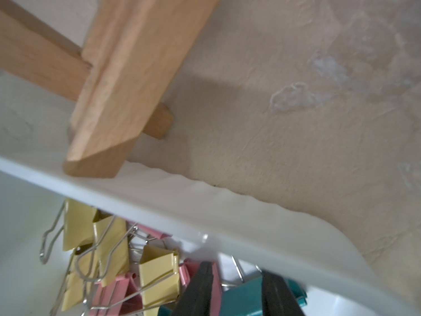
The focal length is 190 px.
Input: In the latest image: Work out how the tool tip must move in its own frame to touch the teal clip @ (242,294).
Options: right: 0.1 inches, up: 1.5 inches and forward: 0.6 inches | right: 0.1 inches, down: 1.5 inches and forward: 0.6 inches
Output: right: 0.1 inches, down: 1.5 inches and forward: 0.6 inches
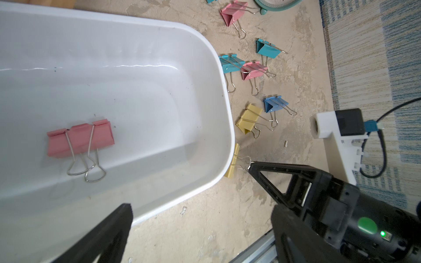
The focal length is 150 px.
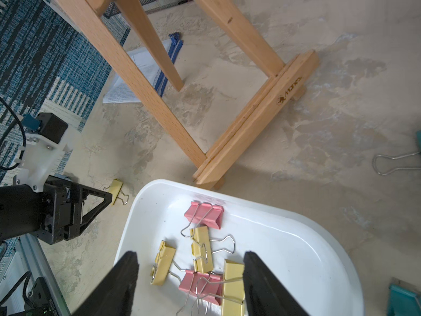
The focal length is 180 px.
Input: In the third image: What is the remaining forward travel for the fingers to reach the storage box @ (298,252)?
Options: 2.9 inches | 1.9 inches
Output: 2.9 inches
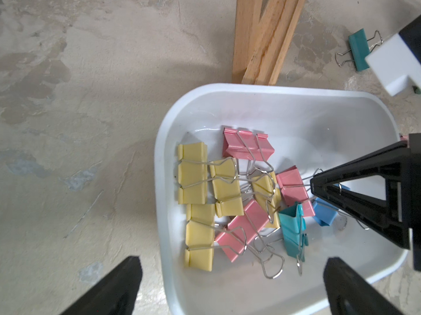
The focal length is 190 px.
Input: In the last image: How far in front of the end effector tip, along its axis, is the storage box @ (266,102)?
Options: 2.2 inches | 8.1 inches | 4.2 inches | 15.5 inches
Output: 4.2 inches
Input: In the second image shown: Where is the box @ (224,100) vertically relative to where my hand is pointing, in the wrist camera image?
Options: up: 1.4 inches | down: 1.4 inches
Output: up: 1.4 inches
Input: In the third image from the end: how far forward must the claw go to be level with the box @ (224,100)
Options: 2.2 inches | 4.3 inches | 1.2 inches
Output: 4.3 inches
